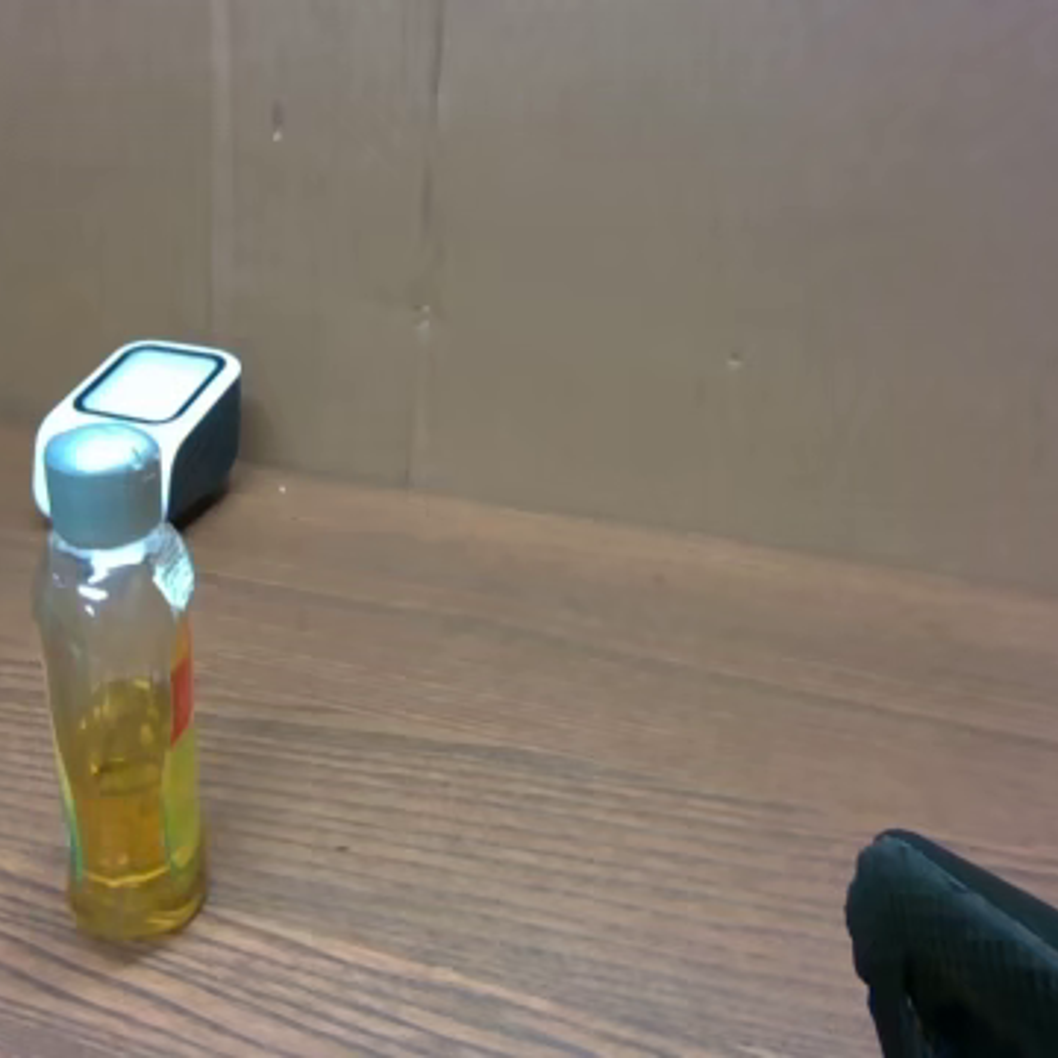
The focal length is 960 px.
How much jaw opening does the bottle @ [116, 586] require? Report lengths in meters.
0.040 m
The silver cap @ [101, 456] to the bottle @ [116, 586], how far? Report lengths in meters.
0.036 m
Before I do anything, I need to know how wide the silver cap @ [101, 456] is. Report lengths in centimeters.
2.9 cm
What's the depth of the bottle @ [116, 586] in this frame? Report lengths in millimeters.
263 mm
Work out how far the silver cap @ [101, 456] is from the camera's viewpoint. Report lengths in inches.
10.0 in
